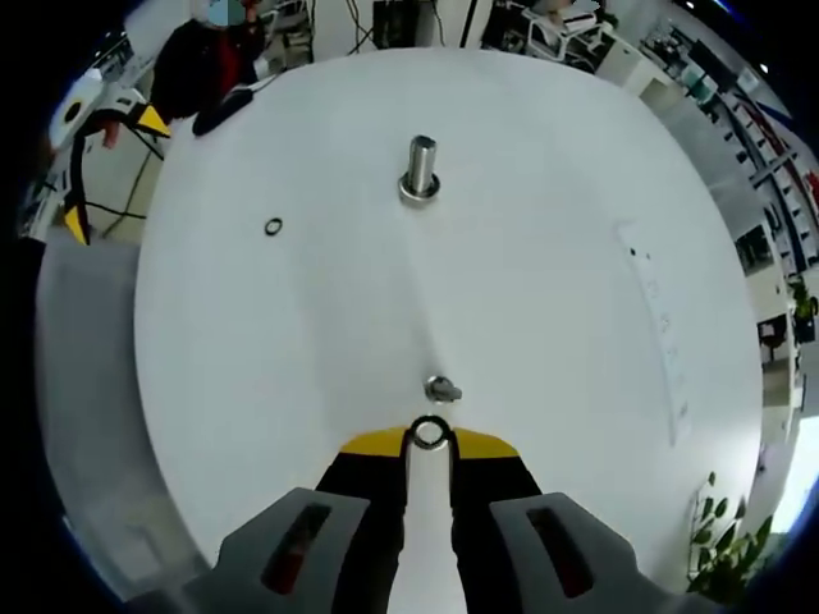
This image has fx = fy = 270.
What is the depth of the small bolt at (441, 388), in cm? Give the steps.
Real span ≈ 2.5 cm
Edges: (425, 388), (460, 388)
Apparent span = 460 − 425 = 35 px
Depth = focal length × real span / apparent span = 270 × 2.5 / 35 = 19.3 cm
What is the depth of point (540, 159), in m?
0.261
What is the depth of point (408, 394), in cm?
19.3
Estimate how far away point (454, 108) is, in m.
0.270
